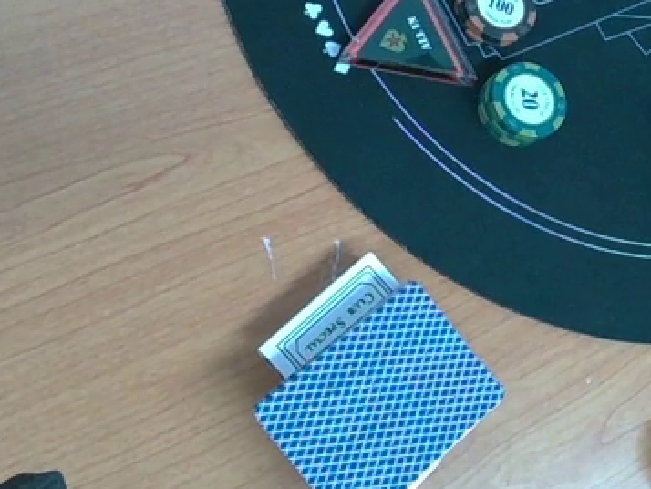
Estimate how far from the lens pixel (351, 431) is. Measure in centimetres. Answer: About 27.9 cm.
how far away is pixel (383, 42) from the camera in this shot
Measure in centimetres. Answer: About 35.5 cm.
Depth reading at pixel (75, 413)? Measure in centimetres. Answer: About 29.8 cm.
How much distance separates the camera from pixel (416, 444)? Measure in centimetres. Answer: About 28.1 cm.
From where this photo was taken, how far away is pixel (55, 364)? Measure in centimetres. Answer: About 30.2 cm.
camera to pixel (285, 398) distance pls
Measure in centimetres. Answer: About 27.7 cm.
